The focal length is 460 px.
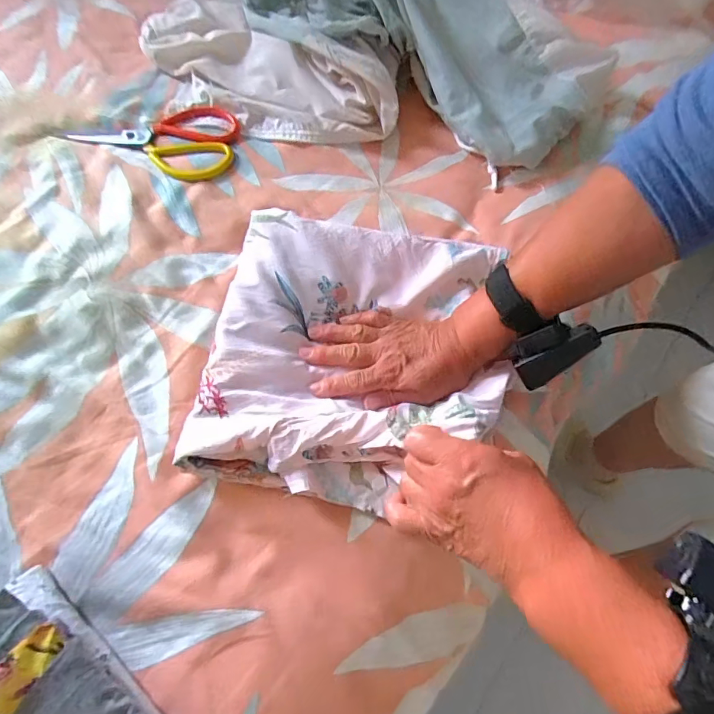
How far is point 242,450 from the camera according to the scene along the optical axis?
0.38 meters

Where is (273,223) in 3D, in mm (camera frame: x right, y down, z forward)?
(-88, -141, 479)

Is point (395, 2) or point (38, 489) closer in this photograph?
point (38, 489)

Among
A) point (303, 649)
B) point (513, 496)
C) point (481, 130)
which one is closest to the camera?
point (513, 496)

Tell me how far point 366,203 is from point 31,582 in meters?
0.47

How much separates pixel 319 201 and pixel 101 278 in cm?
24.8

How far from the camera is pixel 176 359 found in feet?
1.46

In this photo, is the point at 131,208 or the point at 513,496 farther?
the point at 131,208

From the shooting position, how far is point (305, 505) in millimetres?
384

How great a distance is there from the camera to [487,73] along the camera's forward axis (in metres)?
0.55

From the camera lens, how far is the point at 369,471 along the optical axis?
0.38 metres

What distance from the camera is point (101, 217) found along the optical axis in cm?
49.2

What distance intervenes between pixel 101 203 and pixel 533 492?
1.685 feet

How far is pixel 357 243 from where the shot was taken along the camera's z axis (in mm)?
475

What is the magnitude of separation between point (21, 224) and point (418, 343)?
460mm

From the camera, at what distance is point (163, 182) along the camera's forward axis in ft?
1.70

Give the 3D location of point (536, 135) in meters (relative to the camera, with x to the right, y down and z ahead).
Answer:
(0.205, -0.252, 0.518)

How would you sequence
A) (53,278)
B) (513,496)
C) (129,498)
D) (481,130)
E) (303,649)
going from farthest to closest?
(481,130), (53,278), (129,498), (303,649), (513,496)

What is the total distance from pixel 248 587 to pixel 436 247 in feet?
1.20

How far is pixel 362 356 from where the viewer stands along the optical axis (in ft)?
1.44

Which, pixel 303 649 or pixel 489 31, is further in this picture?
pixel 489 31

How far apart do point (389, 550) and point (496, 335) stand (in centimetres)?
20.1

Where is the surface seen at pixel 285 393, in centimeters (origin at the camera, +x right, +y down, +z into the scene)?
(-6.8, 3.5, 42.8)
